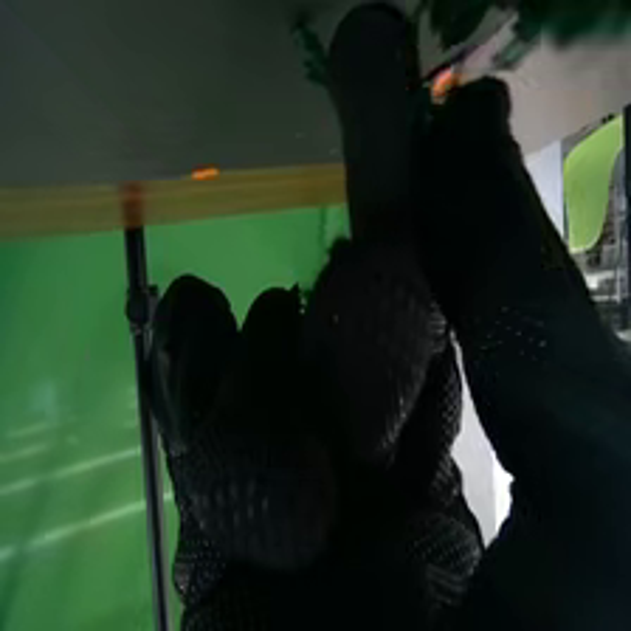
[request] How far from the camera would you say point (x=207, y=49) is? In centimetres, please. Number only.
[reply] 14.3
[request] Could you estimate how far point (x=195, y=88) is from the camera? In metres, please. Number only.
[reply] 0.168
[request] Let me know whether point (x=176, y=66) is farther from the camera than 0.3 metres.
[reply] no
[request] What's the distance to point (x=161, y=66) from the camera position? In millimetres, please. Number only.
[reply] 149
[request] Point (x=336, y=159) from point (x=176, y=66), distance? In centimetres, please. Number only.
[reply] 16.6
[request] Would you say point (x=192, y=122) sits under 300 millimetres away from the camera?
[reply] yes
